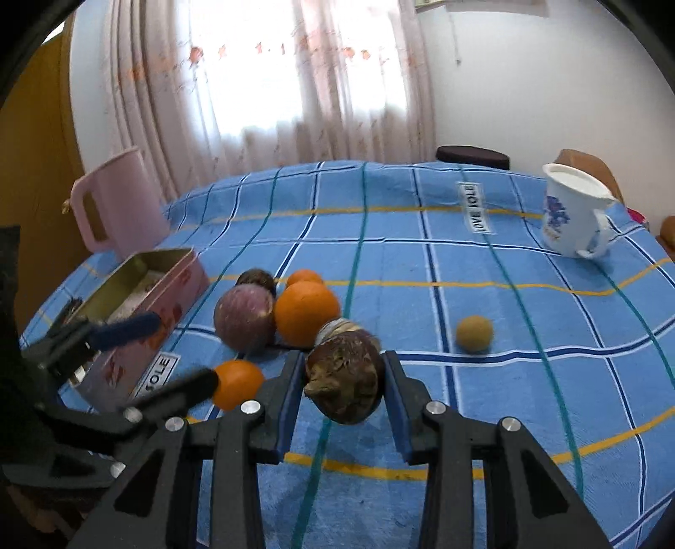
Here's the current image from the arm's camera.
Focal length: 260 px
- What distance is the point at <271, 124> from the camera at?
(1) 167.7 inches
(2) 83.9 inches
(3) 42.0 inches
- (3)
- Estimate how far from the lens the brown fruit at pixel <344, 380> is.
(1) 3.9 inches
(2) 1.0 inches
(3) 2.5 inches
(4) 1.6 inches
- (1)
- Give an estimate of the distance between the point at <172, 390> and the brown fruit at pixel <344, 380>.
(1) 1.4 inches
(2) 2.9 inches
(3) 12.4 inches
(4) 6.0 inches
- (2)
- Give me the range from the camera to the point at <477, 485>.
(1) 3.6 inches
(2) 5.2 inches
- (1)
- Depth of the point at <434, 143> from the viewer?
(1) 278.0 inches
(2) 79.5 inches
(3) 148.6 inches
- (2)
